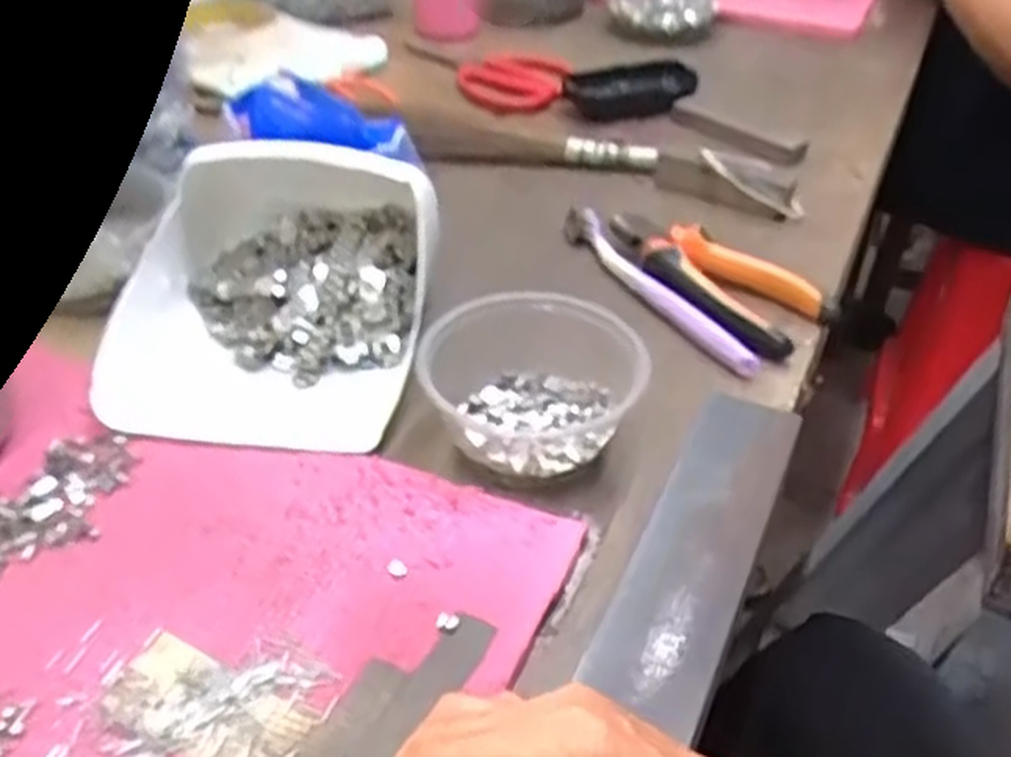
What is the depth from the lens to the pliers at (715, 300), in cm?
58.0
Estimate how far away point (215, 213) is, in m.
0.50
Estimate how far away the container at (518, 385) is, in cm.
47.7
